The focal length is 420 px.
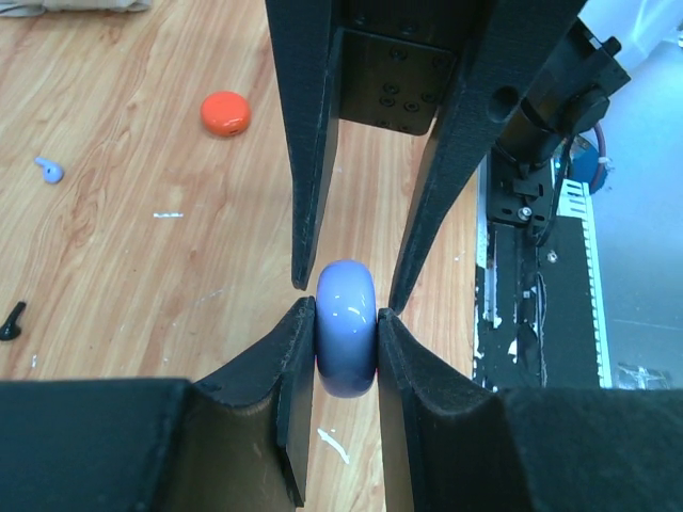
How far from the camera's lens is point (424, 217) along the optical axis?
13.6 centimetres

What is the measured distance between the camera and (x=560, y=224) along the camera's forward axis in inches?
17.03

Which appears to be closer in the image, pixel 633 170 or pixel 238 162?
pixel 238 162

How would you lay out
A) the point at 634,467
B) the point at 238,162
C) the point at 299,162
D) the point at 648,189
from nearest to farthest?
the point at 634,467 → the point at 299,162 → the point at 238,162 → the point at 648,189

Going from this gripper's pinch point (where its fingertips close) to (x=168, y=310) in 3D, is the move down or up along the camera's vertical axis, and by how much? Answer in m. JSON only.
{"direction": "down", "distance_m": 0.025}

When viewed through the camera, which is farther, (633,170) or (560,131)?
(633,170)

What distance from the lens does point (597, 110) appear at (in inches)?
13.44

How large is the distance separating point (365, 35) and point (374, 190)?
0.948ft

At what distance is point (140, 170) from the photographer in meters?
0.398

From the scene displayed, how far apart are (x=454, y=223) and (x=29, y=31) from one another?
500 mm

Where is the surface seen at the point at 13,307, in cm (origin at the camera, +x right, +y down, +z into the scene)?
(-27.2, 3.9, 33.4)

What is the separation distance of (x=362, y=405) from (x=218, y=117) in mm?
305

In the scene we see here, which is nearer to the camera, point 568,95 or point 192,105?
point 568,95

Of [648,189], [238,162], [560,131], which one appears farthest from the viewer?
[648,189]

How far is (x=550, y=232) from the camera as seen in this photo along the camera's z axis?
1.366 feet

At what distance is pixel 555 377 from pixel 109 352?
1.236 ft

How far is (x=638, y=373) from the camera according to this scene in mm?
378

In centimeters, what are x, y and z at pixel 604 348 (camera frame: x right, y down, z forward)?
(23.8, 8.2, 38.3)

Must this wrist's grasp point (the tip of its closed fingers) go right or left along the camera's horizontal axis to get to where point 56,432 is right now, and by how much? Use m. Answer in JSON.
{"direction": "left", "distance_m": 0.021}

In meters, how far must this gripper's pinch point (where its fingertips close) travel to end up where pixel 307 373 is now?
0.038

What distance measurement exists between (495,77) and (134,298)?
33.4 centimetres

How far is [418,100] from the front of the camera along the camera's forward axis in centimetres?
16.0

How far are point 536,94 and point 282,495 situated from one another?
38.1cm

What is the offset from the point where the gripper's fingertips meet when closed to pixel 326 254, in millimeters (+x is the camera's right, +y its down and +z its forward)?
(-20, -23, 239)

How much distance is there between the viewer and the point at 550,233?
41.7 centimetres

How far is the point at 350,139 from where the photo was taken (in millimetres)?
445

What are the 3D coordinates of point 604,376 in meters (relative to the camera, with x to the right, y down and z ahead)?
(0.232, 0.105, 0.372)
